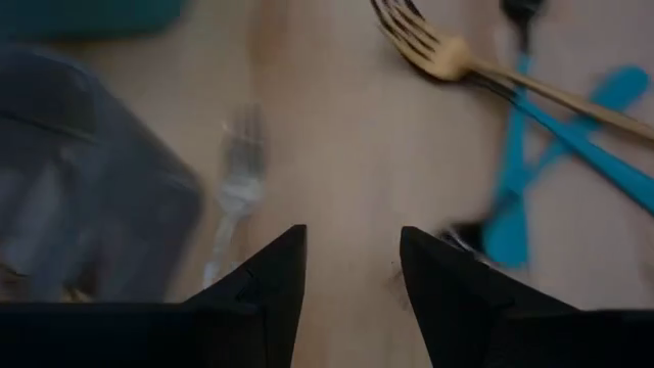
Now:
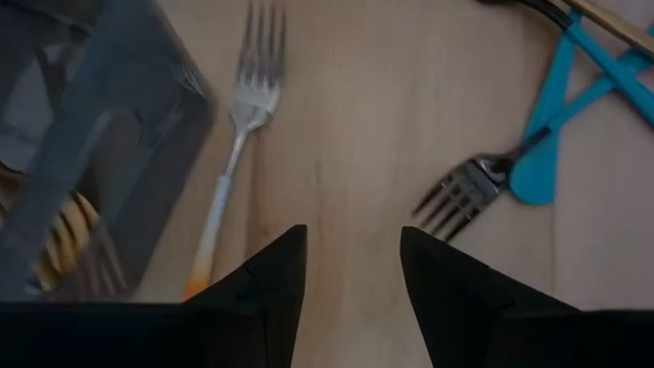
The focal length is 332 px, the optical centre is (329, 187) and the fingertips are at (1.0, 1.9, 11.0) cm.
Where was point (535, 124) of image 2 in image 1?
[500, 187]
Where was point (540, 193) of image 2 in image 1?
[513, 256]
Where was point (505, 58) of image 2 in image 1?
[463, 131]
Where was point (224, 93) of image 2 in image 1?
[210, 185]
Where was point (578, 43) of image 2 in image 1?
[527, 113]
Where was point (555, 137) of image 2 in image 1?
[520, 199]
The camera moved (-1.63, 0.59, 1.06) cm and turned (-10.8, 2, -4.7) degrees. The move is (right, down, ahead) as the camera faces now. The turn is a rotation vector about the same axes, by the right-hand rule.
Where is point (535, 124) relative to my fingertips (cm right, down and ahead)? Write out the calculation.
Same point in image 1: (500, 187)
Lens distortion: small
With the camera's turn undone = (500, 187) rotated by (10.8, -2, 4.7) degrees = (490, 138)
Parallax in x = 490 − 535 = -45 px
Pixels from centre = 490 − 329 = 161 px
Depth = (focal length × move right − pixels from centre × move ahead) ÷ parallax = (332 × (-1.63) − 161 × 1.06) ÷ (-45) = (-541.16 − 170.66) ÷ (-45) = -711.82 ÷ (-45) = 15.8 cm
Right of the camera = (x − centre x) × depth ÷ focal length = (535 − 329) × 15.8 ÷ 332 = 9.8 cm
Down from the camera = (y − centre y) × depth ÷ focal length = (124 − 187) × 15.8 ÷ 332 = -3.0 cm
From the fingertips = (right, down, depth) − fingertips = (9.8, -3.0, 15.8) − (1.0, 1.9, 11.0) = (8.8, -4.9, 4.8) cm
Between the fingers? no
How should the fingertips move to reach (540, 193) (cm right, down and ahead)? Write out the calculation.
Same point in image 1: (513, 256)
Lens distortion: small
With the camera's turn undone = (513, 256) rotated by (10.8, -2, 4.7) degrees = (490, 206)
Parallax in x = 490 − 540 = -50 px
Pixels from centre = 490 − 329 = 161 px
Depth = (focal length × move right − pixels from centre × move ahead) ÷ parallax = (332 × (-1.63) − 161 × 1.06) ÷ (-50) = (-541.16 − 170.66) ÷ (-50) = -711.82 ÷ (-50) = 14.2 cm
Right of the camera = (x − centre x) × depth ÷ focal length = (540 − 329) × 14.2 ÷ 332 = 9.0 cm
Down from the camera = (y − centre y) × depth ÷ focal length = (193 − 187) × 14.2 ÷ 332 = 0.3 cm
From the fingertips = (right, down, depth) − fingertips = (9.0, 0.3, 14.2) − (1.0, 1.9, 11.0) = (8.0, -1.6, 3.2) cm
Between the fingers? no
